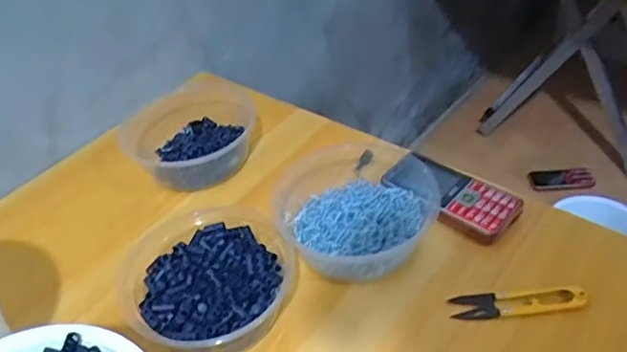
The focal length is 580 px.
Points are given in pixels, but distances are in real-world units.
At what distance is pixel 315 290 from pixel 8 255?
12.20 inches

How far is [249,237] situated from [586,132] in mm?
1193

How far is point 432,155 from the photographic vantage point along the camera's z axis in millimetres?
1429

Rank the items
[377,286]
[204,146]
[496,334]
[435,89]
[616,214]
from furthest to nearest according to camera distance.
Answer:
[435,89], [616,214], [204,146], [377,286], [496,334]

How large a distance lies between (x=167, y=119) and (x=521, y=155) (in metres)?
1.00

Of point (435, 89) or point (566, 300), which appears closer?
point (566, 300)

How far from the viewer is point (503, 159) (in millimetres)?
1437

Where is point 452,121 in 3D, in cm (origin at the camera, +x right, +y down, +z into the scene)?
(34.6, -13.7, 145.0)

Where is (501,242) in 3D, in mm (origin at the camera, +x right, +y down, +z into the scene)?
(169, 60, 524)

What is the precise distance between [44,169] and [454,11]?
997 mm

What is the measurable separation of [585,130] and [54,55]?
1268mm

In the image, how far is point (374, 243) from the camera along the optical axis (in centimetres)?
52.3

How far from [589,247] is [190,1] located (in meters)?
0.55

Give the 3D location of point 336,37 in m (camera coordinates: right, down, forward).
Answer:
(0.042, -0.246, 1.038)

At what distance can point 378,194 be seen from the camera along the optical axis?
0.56 m

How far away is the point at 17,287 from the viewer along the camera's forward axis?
1.788 ft

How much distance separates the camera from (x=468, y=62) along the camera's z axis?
1.58 m

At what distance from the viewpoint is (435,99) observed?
1.43 m

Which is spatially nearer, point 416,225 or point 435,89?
point 416,225

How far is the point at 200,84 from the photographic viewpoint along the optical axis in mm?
723

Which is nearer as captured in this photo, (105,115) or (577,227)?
(577,227)

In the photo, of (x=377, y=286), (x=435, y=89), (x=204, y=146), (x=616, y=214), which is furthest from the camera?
(x=435, y=89)

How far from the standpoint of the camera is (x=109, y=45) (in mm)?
687
